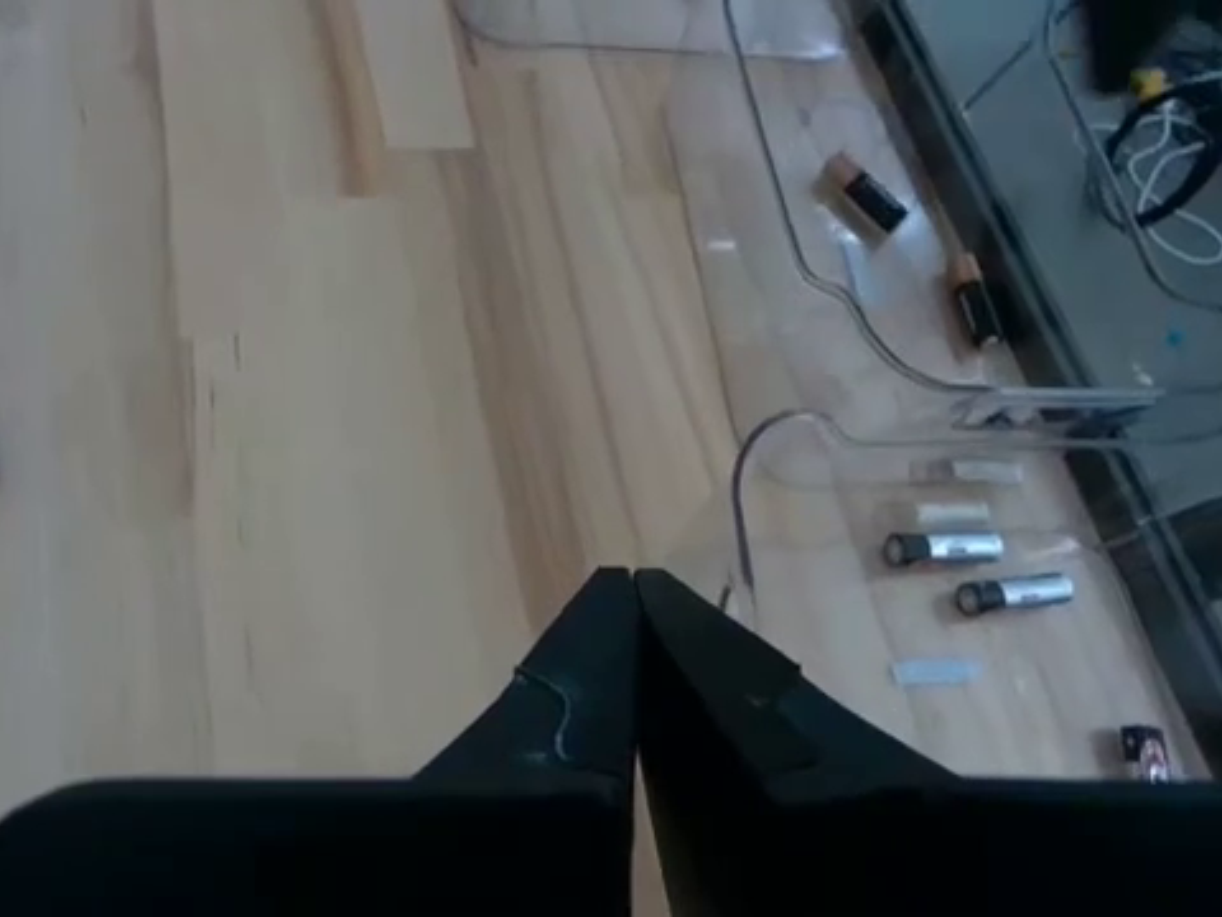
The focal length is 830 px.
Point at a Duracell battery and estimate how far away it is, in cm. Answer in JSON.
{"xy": [864, 192], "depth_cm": 42.3}
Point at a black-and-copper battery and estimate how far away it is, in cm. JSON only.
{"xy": [973, 296], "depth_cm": 40.7}
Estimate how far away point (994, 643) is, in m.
0.342
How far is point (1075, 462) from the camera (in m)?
0.386
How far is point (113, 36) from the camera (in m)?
0.363
